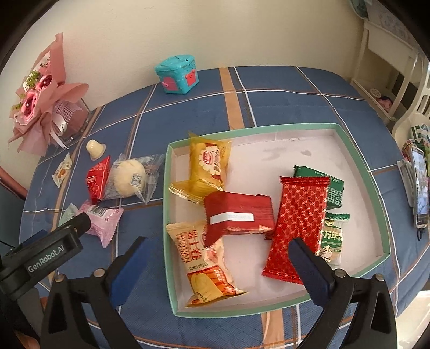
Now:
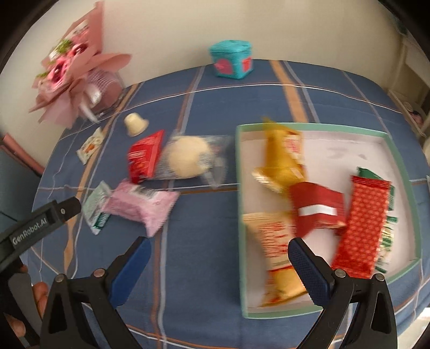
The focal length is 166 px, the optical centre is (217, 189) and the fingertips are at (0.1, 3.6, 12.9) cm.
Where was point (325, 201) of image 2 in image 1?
[237, 208]
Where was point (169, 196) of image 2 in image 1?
[117, 212]
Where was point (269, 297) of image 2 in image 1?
[192, 299]
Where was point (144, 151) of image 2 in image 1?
[95, 177]
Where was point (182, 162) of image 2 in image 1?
[122, 184]
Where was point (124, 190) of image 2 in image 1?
[84, 210]
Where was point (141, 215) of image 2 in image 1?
[96, 231]
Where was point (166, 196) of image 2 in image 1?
[114, 212]
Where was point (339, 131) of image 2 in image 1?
[277, 131]
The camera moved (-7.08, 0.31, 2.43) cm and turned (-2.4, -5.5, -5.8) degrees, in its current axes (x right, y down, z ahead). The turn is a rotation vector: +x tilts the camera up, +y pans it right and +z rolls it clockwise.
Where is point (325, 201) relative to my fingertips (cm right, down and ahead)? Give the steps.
Same point in image 1: (237, 208)
Lens distortion: too large to triangulate
Depth: about 13.5 cm
Right of the camera: about 10.3 cm
Down from the camera: about 1.2 cm
Offset = (right, down, depth) - fingertips = (10.3, 1.2, 13.5) - (0.1, 3.6, 12.9) = (10.2, -2.4, 0.6) cm
Would closing now pinch that exact spot? no
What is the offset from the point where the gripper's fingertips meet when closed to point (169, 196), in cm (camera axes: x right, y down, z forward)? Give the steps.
Same point in image 1: (117, 212)
Lens distortion: too large to triangulate
Depth: about 19.8 cm
Right of the camera = (x - centre x) * depth / focal length = (169 - 217) * 19.8 / 166 = -5.7 cm
Down from the camera = (y - centre y) * depth / focal length = (196 - 189) * 19.8 / 166 = 0.8 cm
Offset = (right, down, depth) - fingertips = (-5.7, 0.8, 19.8) - (0.1, 3.6, 12.9) = (-5.8, -2.8, 6.9) cm
Would closing now pinch that exact spot? no
